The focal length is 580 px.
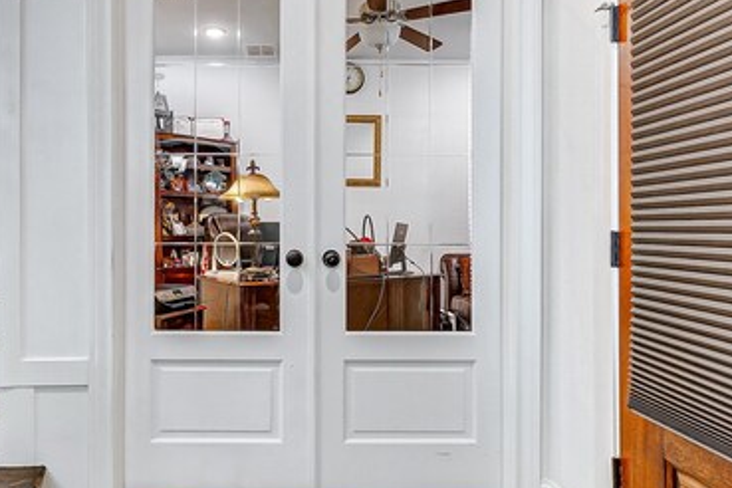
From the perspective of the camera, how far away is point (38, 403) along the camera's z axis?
198cm

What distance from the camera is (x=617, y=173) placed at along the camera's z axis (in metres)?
1.84

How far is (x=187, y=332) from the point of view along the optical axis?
224 cm

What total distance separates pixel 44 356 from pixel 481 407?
1671mm

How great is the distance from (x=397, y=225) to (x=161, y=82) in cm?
109

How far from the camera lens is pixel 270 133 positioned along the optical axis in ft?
7.43

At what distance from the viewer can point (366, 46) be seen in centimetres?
229

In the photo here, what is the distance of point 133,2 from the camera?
2.17m

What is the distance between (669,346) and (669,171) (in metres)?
0.45

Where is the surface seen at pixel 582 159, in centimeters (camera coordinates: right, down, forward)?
(70, -28, 203)

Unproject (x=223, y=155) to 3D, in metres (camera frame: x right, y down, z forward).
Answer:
(-0.57, -0.35, 2.25)

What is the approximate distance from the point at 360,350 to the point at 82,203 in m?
1.20

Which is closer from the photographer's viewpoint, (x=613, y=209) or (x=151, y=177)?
(x=613, y=209)

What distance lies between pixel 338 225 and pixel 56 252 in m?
1.06

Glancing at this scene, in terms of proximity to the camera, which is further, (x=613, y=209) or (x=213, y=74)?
(x=213, y=74)

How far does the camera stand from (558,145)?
7.20 feet

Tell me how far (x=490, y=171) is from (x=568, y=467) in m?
1.10

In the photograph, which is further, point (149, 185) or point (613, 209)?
point (149, 185)

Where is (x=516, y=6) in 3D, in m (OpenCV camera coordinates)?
(0.56, -0.91, 2.30)

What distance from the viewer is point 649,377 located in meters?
1.68

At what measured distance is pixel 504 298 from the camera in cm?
236
